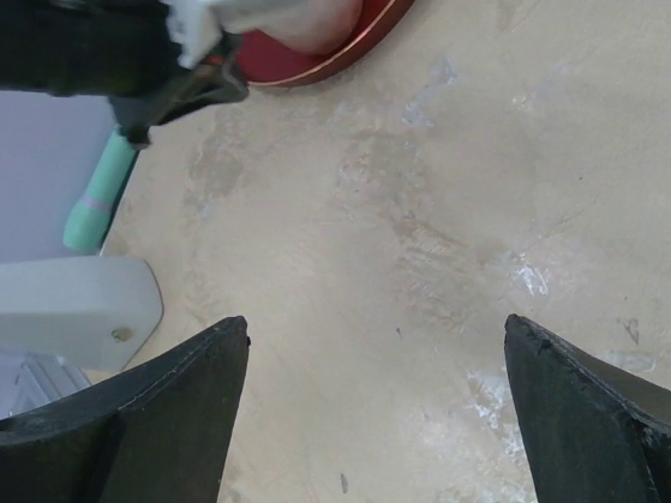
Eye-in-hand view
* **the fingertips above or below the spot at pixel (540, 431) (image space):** Above
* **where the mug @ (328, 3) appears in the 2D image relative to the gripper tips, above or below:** Above
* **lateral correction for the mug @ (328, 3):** Left
